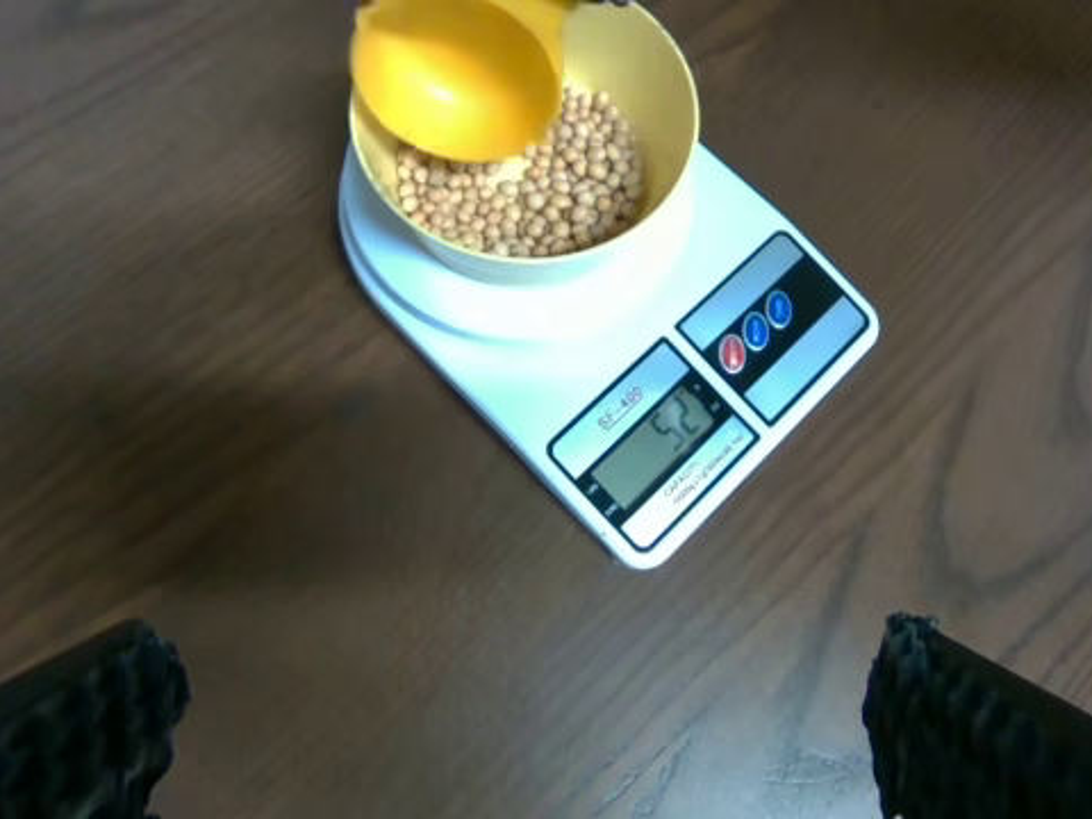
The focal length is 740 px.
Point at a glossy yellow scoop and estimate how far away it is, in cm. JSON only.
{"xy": [458, 60], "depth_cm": 24.0}
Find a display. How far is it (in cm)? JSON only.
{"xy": [674, 428], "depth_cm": 28.6}
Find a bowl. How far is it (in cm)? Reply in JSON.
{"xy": [624, 58], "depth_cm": 27.9}
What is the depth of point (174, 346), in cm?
30.6
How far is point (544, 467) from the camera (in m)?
0.28
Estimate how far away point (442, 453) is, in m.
0.30
